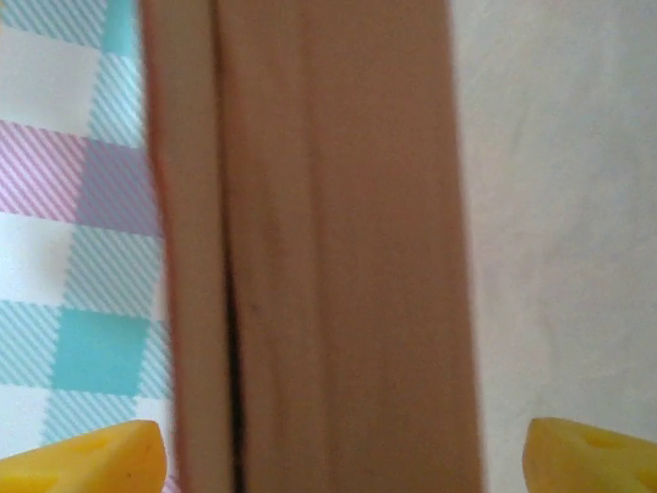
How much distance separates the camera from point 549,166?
304 millimetres

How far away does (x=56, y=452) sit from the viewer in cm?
7.6

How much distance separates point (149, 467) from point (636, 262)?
9.10 inches

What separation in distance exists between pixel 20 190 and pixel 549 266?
48.3 centimetres

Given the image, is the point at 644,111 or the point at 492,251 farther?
the point at 492,251

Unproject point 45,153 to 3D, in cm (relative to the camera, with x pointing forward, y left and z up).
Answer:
(48.0, 27.8, 9.2)

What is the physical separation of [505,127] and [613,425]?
0.227m

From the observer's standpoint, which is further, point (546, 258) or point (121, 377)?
point (121, 377)

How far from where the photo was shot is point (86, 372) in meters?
0.507

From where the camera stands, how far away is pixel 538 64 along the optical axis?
0.336 meters

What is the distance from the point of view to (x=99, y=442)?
0.081 meters

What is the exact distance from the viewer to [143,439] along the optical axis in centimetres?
8.4

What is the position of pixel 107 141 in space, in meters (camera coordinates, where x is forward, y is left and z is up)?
(0.489, 0.222, 0.106)

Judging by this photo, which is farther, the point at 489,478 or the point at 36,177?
the point at 36,177

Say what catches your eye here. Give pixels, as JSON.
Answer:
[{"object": "box", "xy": [322, 274]}]

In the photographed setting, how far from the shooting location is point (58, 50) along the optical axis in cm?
47.4

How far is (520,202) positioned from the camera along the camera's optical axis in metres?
0.329
